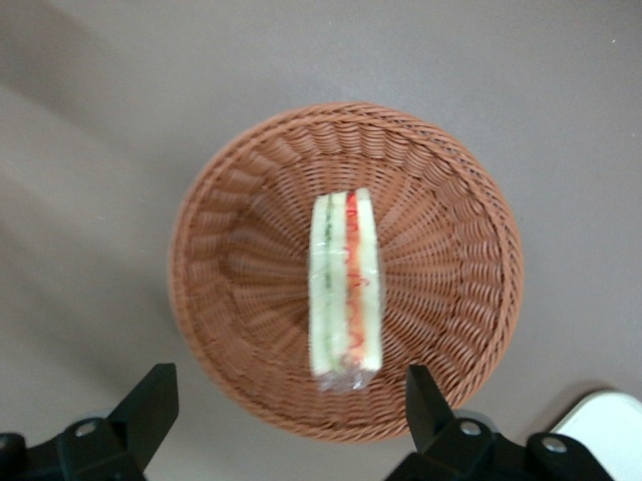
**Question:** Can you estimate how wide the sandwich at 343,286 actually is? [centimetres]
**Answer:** 5.4 centimetres.

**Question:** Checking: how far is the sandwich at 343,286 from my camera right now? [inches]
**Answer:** 11.0 inches.

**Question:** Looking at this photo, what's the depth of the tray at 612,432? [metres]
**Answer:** 0.383 metres.

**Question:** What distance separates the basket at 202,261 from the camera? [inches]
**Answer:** 13.9 inches.

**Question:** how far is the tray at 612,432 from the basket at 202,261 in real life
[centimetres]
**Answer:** 43.2 centimetres.

